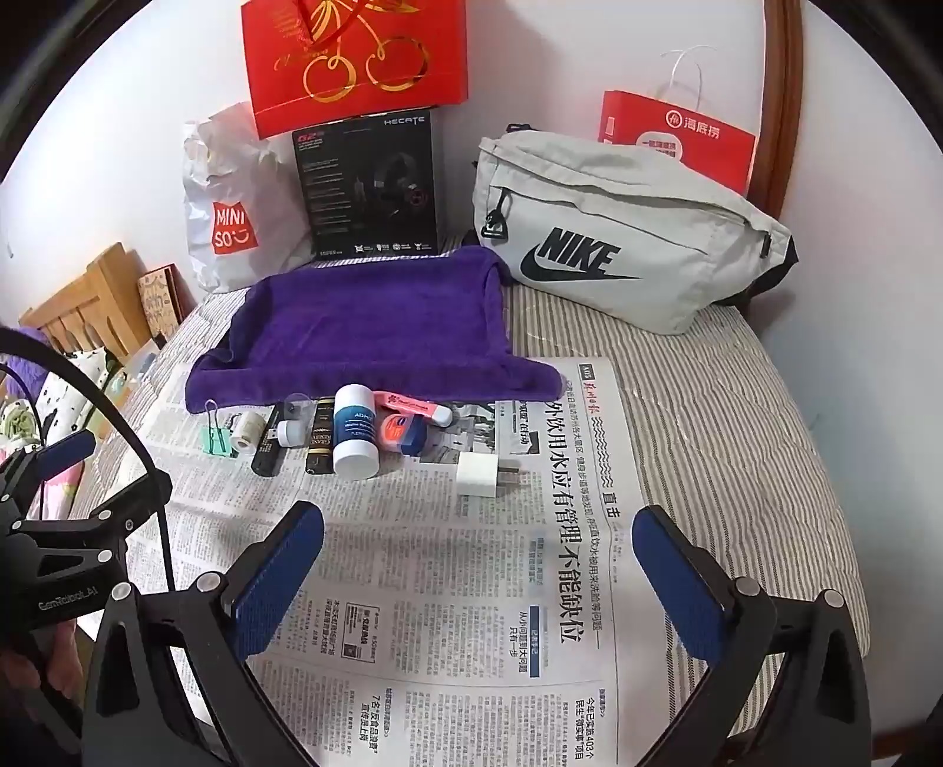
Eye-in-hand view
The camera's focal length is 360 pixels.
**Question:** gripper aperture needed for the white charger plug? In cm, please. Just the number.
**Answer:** 3

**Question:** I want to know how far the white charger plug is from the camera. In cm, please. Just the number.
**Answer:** 25

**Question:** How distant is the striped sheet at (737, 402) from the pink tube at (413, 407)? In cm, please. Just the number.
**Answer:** 34

